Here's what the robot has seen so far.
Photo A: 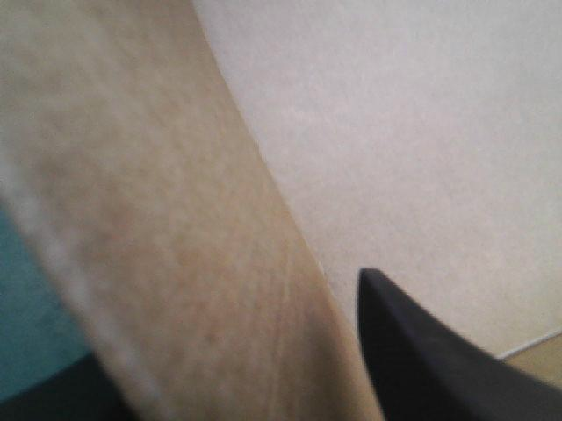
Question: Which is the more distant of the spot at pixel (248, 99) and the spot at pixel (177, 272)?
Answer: Probably the spot at pixel (248, 99).

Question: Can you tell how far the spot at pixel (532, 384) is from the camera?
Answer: It's roughly 0.067 meters from the lens.

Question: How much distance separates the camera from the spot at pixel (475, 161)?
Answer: It's 0.155 meters away.

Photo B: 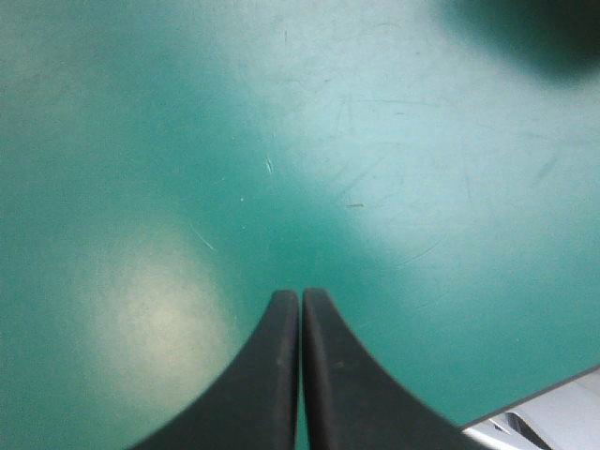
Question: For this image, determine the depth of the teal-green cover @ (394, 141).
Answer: It's about 0.248 meters away.

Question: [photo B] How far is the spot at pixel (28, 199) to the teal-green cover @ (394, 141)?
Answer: Around 0.208 meters.

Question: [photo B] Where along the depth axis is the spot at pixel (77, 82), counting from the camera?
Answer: Depth: 0.264 meters.

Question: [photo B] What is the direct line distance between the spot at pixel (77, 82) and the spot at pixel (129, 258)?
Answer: About 0.104 meters apart.

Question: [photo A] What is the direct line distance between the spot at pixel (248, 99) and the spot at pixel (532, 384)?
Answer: The distance is about 0.111 meters.

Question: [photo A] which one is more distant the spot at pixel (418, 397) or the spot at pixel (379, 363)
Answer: The spot at pixel (379, 363) sits farther back.

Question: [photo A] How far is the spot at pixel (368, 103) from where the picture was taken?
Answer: Looks like 0.148 meters.

